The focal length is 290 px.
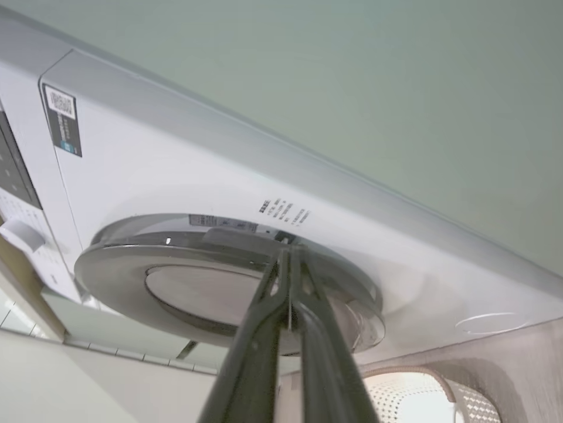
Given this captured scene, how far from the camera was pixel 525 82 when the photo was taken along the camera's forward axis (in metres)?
0.21

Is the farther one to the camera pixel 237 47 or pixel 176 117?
pixel 176 117

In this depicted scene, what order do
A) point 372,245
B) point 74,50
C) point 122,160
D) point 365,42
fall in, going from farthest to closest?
point 372,245
point 122,160
point 74,50
point 365,42

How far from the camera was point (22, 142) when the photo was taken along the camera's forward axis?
11.62 inches

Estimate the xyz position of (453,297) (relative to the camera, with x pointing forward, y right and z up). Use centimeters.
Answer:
(41.7, 26.2, -13.1)

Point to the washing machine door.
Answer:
(114, 276)

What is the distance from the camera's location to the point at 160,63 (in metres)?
0.24

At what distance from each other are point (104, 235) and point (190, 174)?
174 mm

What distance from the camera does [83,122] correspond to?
0.27m

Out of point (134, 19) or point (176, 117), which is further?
point (176, 117)

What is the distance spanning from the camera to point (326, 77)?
0.23m

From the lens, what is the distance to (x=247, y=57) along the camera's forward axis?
0.737 ft

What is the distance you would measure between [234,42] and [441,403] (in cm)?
75.0

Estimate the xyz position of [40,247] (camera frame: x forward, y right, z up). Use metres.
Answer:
(0.474, -0.400, -0.060)

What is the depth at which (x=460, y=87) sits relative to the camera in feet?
0.72

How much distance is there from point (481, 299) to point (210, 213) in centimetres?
41.6

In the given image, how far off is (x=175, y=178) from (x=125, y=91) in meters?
0.09

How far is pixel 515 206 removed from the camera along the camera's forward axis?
0.966 feet
